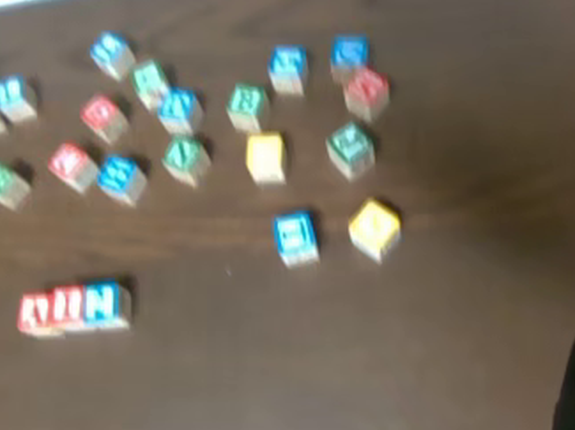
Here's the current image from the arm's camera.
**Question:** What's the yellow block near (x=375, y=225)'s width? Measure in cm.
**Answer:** Looks like 3.5 cm.

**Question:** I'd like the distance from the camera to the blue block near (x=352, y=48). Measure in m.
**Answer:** Its depth is about 0.533 m.

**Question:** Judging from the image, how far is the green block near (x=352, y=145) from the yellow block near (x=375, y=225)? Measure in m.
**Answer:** approx 0.076 m

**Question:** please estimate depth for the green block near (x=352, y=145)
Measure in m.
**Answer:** I'd estimate 0.492 m.

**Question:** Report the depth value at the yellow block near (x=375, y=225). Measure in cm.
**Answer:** Roughly 45.6 cm.

